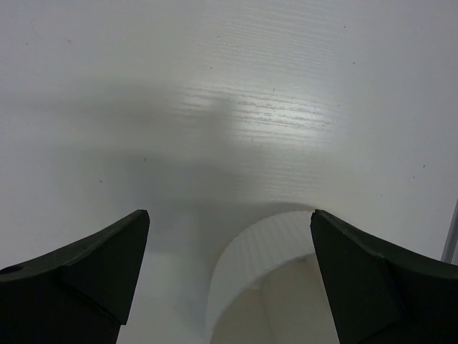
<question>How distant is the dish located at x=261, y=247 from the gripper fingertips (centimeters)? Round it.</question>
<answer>Approximately 4 cm.</answer>
